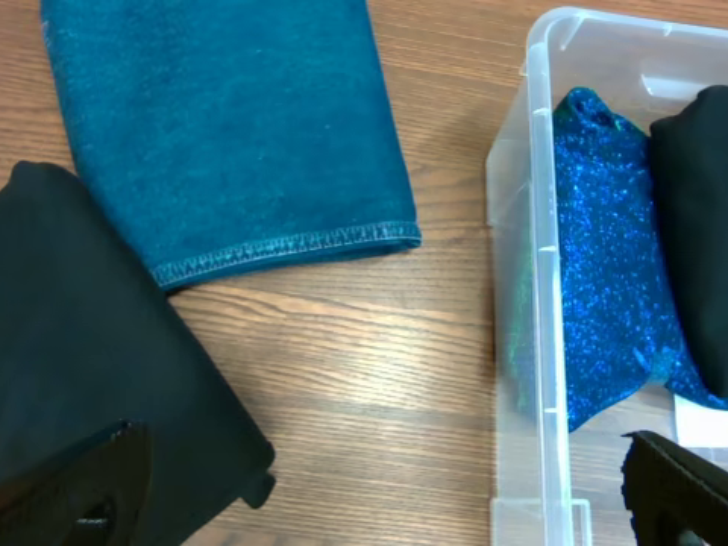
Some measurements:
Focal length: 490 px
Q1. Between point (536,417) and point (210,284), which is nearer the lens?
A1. It's point (536,417).

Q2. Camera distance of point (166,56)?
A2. Somewhere near 33.8 cm.

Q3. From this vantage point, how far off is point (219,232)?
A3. Roughly 32.3 cm from the viewpoint.

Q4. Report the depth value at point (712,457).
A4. Somewhere near 36.3 cm.

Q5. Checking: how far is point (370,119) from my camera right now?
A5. It's 35.0 cm away.

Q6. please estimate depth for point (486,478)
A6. Its depth is about 34.5 cm.

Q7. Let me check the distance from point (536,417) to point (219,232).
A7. Just about 22.0 cm.

